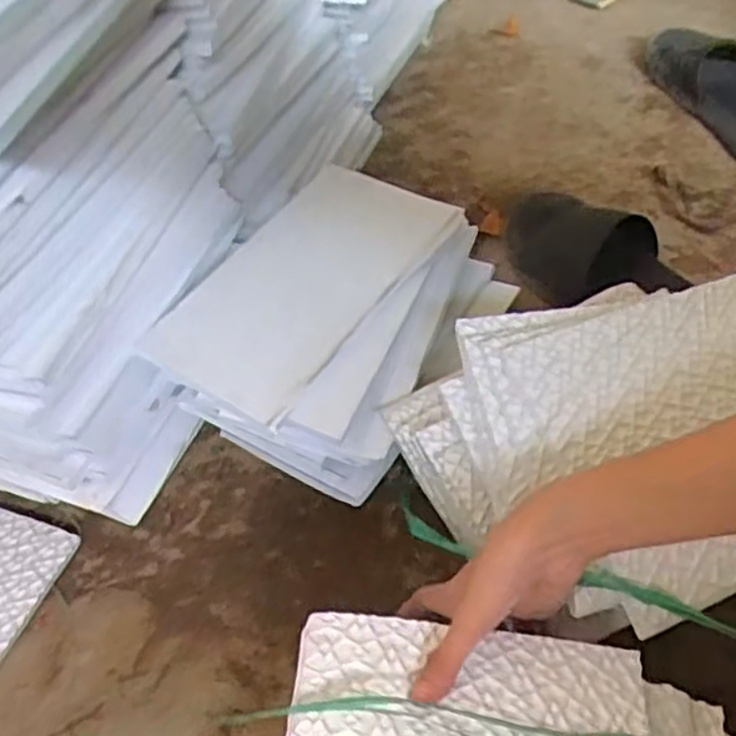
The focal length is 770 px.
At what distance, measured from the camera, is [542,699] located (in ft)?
1.316

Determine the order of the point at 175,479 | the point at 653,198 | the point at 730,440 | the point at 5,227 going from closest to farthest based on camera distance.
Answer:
the point at 730,440 < the point at 5,227 < the point at 175,479 < the point at 653,198

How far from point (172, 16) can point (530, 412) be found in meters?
0.408

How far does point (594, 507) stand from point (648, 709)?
0.430ft

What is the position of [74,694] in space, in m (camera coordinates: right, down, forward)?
(-0.206, 0.229, 0.538)

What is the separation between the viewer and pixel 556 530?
0.386 meters

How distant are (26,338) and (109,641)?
0.231m

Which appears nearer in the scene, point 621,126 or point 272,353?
point 272,353

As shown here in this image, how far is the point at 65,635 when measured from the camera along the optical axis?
0.569 meters

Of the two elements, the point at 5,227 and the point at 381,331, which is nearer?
the point at 5,227

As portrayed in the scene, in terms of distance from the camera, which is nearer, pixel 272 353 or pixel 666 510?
pixel 666 510

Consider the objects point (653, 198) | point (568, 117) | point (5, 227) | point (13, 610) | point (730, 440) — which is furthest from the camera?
point (568, 117)

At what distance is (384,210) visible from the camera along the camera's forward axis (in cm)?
69.4

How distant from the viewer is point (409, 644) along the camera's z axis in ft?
1.369

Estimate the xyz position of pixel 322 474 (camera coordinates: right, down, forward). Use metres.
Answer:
(-0.036, 0.084, 0.604)

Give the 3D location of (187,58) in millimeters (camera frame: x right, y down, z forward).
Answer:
(-146, -250, 619)

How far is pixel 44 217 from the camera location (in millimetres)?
497

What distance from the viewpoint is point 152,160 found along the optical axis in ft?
1.948

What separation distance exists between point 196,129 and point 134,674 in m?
0.428

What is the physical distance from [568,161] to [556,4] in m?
0.383

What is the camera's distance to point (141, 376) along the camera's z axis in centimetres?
59.6

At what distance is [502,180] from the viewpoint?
87.3 cm

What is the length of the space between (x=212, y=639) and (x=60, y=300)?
265 millimetres
